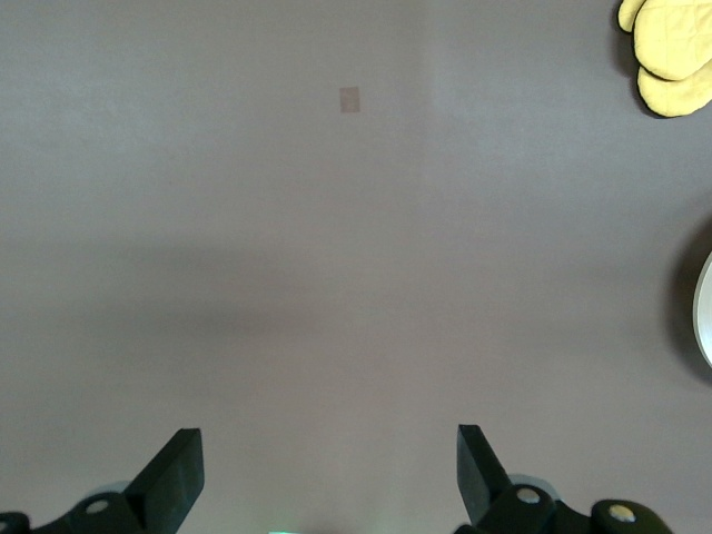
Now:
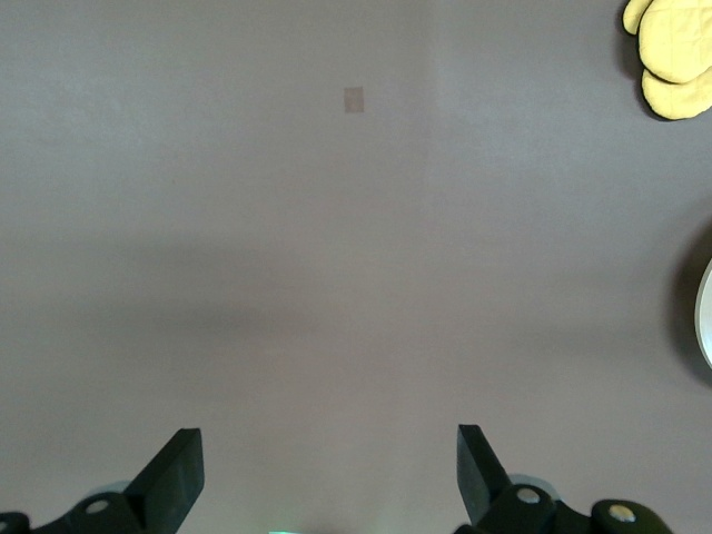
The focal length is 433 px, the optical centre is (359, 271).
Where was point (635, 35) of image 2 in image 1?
[630, 32]
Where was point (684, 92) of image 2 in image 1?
[680, 90]
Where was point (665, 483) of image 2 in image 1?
[665, 481]
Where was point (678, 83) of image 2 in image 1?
[673, 81]
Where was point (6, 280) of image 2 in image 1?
[4, 283]
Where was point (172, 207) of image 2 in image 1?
[170, 208]
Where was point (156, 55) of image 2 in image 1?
[152, 56]
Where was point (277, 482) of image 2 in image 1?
[276, 482]
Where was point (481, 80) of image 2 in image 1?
[476, 79]
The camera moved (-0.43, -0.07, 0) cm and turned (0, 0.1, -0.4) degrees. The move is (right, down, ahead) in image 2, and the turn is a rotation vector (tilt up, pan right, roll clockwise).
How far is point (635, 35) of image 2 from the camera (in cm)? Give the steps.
Match in image 1: (630, 32)
Lens distortion: small
Without the rotation = (630, 32) rotated by (0, -0.1, 0.4) degrees = (631, 34)
Shift in x = 631 − 635 = -4 px, too small to triangulate
Depth by eye ≈ 51.0 cm
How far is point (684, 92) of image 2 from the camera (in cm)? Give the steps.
Match in image 1: (680, 90)
Lens distortion: small
Without the rotation = (680, 90) rotated by (0, -0.1, 0.4) degrees = (680, 92)
Shift in x = 680 − 684 = -4 px, too small to triangulate
Depth by eye ≈ 50.9 cm
